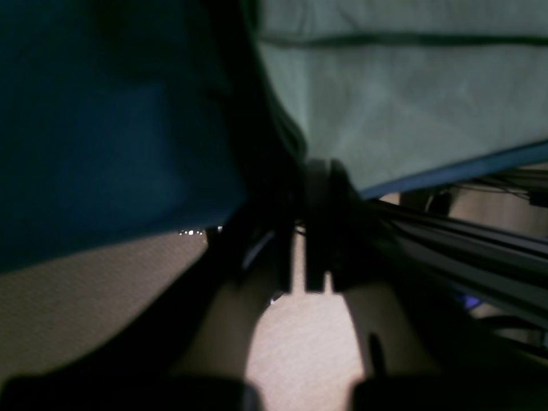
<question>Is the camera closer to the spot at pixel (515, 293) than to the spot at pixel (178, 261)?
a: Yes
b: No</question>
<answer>a</answer>
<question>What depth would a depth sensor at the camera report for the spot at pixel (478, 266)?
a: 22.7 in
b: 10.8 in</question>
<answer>b</answer>
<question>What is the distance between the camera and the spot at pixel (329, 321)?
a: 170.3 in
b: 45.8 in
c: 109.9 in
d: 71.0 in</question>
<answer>b</answer>
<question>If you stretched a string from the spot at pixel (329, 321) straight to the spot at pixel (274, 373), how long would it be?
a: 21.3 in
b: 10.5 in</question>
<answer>b</answer>
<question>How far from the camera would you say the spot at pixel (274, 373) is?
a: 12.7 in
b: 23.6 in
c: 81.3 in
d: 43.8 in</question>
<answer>d</answer>
